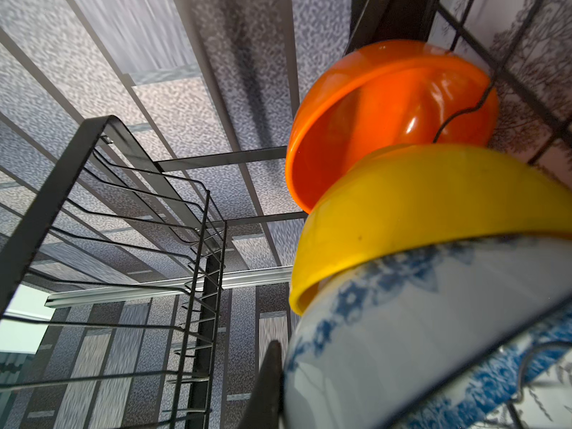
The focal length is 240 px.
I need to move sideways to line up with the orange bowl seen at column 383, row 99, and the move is 5.7 centimetres right.
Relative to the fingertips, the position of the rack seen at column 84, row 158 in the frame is higher.
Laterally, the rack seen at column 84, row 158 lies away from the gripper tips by 12.2 centimetres left.
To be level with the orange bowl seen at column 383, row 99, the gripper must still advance 10.2 centimetres.
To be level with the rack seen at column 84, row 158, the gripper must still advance 7.7 centimetres.
